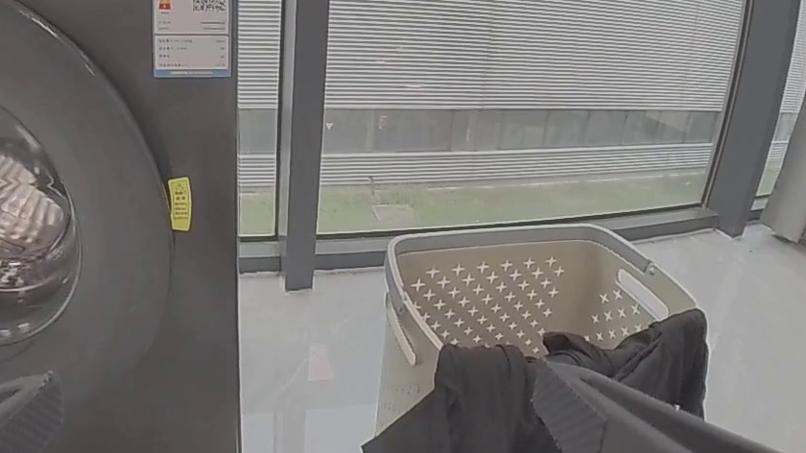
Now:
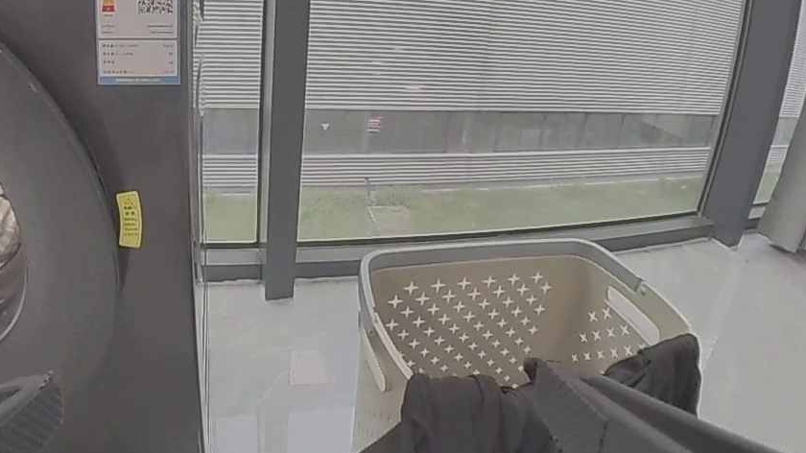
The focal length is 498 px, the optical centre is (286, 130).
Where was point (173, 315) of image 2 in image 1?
[215, 298]
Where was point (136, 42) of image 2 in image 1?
[191, 38]
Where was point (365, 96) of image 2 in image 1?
[369, 95]
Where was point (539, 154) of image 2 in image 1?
[546, 147]
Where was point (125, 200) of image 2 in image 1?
[176, 186]
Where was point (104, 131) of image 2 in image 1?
[157, 122]
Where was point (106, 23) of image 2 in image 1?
[162, 20]
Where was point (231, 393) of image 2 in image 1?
[256, 379]
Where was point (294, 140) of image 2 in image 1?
[314, 136]
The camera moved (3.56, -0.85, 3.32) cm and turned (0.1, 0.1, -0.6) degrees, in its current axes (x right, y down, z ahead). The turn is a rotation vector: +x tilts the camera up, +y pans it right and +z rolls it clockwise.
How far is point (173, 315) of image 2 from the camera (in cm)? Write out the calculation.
Match in image 1: (215, 298)
Lens distortion: too large to triangulate
Estimated depth ≈ 45.5 cm
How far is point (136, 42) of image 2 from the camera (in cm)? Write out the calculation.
Match in image 1: (191, 38)
Lens distortion: small
Corrected for the turn = (191, 38) rotated by (-0.1, -0.1, 0.6) degrees = (191, 38)
Disparity in x = 191 - 136 = 55 px
Pixels from centre = 191 - 286 = -95 px
Depth = (focal length × move right - pixels from centre × move ahead) / disparity = (498 × 3.56 - (-95) × 3.32) / 55 = (1772.88 - (-315.4)) / 55 = 2088.28 / 55 = 38.0 cm
